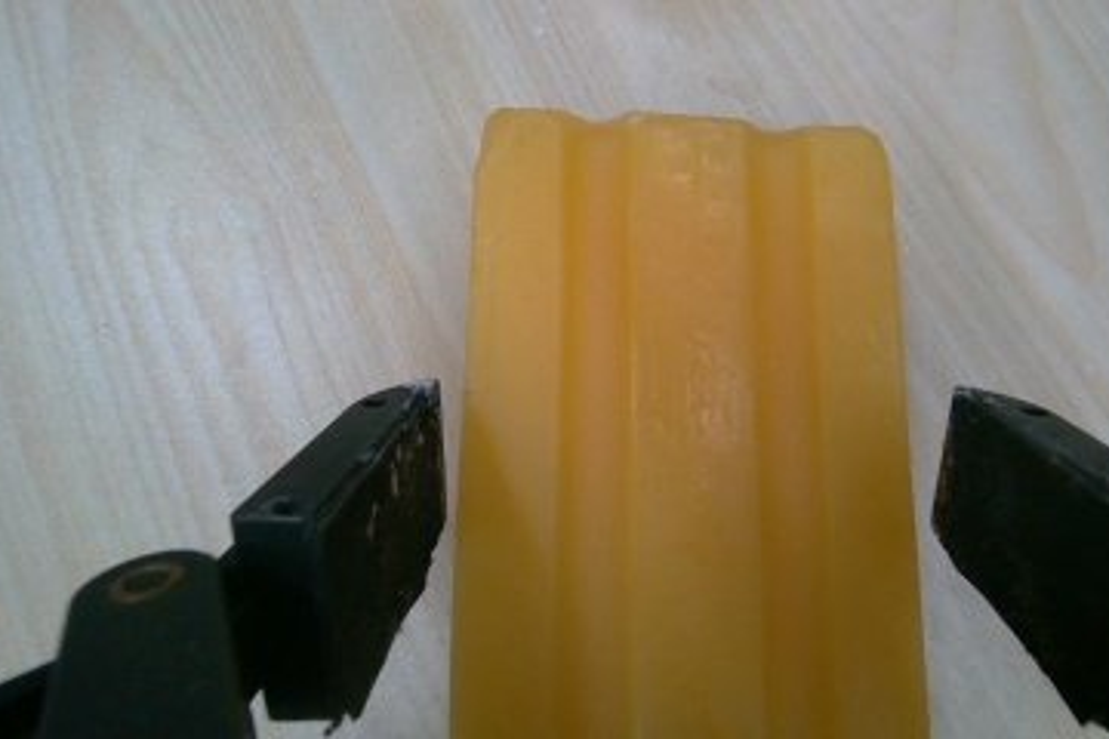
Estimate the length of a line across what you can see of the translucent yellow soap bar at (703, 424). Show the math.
Physical size ≈ 7.1 cm
Endpoints: (463, 424), (904, 424)
Size in the image = 904 − 463 = 441 px
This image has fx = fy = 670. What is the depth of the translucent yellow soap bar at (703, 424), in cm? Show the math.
Distance = focal length × physical size ÷ size in the image = 670 × 7.1 ÷ 441 = 10.8 cm
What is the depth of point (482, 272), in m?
0.107
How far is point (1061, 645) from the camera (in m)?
0.072
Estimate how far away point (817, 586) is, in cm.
10.3
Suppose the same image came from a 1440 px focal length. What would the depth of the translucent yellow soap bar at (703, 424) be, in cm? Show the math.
Distance = focal length × physical size ÷ size in the image = 1440 × 7.1 ÷ 441 = 23.2 cm
